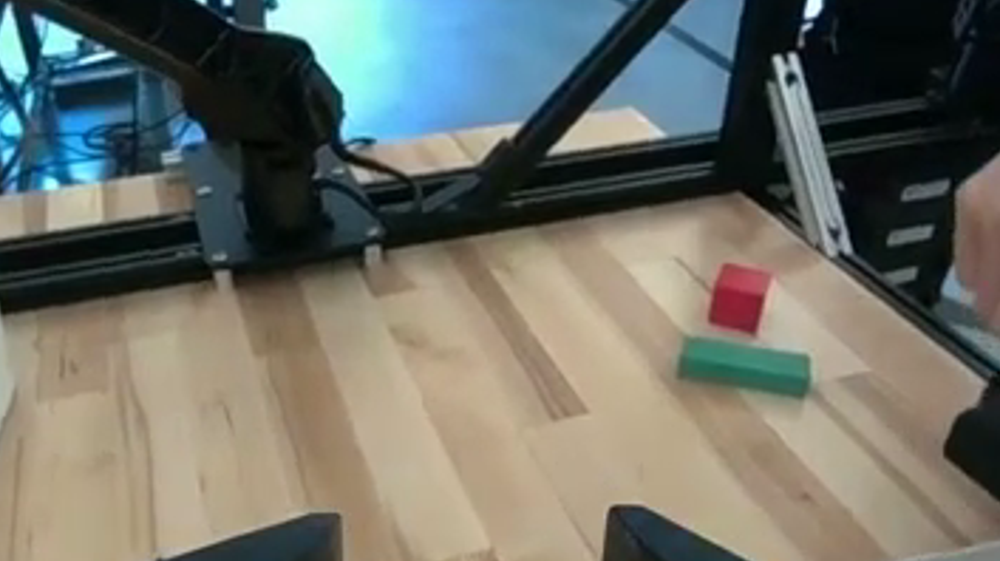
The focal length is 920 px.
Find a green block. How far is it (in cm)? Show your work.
Pixel: (763, 369)
Endpoints: (680, 355), (808, 376)
Size in the image = sqrt((808 - 680)**2 + (376 - 355)**2) = 130 px
Physical size ~ 7.3 cm
Depth = focal length * physical size / size in the image = 920 * 7.3 / 130 = 51.7 cm
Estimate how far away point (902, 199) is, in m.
0.776
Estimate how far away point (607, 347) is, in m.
0.576
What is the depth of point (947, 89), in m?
0.788
